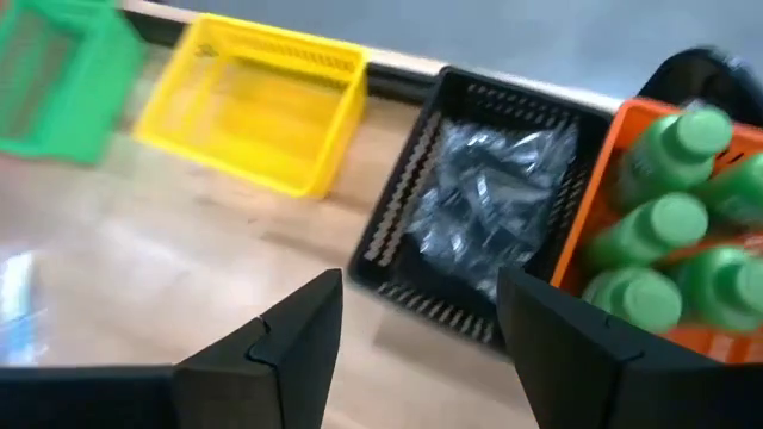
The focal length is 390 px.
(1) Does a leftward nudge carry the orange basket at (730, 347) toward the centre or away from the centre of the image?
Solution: toward the centre
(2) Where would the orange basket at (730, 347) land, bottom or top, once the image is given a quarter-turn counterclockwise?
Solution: top
